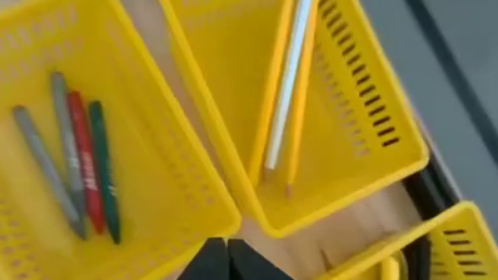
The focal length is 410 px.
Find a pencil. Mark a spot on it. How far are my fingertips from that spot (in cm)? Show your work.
Where the fingertips would meet: pixel (231, 253), depth ~ 10.9 cm
Pencil: pixel (23, 118), depth ~ 23.8 cm
Ahead = object depth - fingertip depth = 23.8 - 10.9 = 12.9 cm
Right of the fingertips ~ -10.9 cm
Down from the fingertips ~ -5.7 cm
Straight-line distance = sqrt(ahead**2 + right**2 + down**2) = sqrt(12.9**2 + (-10.9)**2 + (-5.7)**2) = 17.8 cm
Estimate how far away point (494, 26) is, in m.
1.405
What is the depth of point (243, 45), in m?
0.277
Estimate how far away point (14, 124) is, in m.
0.242
